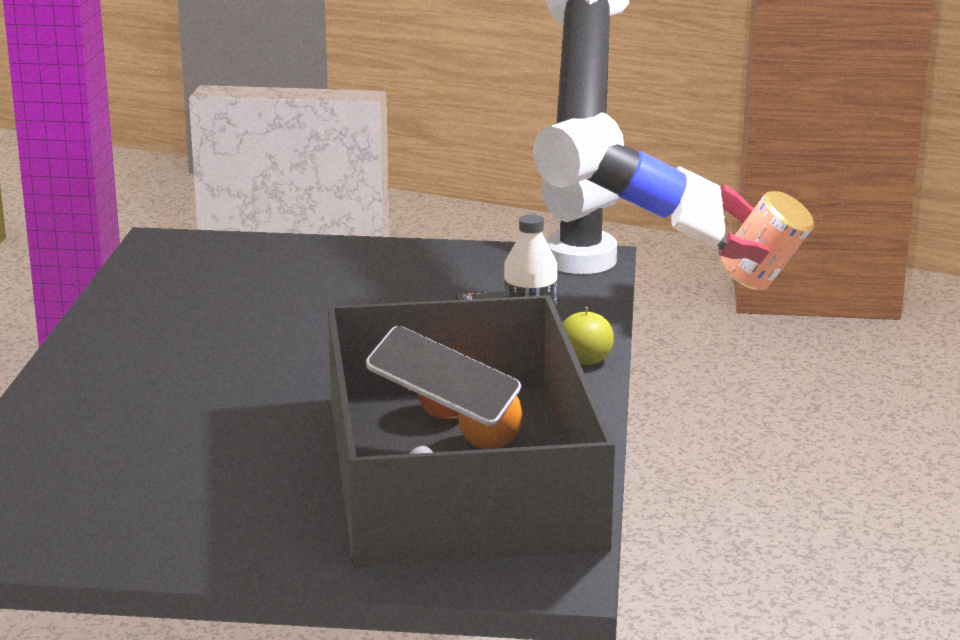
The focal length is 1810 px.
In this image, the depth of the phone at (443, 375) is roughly 197cm.
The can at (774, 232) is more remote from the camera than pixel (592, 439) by 40cm.
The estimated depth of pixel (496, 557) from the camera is 181cm.
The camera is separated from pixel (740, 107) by 472cm.
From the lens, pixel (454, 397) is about 195cm away.
